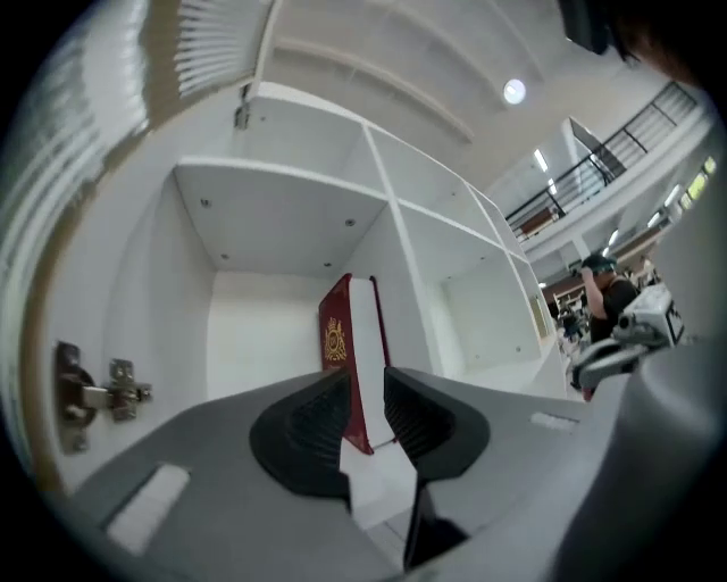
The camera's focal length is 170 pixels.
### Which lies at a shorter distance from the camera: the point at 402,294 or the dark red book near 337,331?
Pretty sure it's the point at 402,294.

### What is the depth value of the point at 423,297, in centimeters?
It's 17.3 cm away.

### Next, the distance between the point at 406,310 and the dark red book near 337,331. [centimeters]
10.5 cm

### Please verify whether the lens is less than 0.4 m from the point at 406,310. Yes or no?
Yes

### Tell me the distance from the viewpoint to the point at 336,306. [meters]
The camera is 0.246 m from the point at 336,306.

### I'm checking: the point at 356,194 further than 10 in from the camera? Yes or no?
No

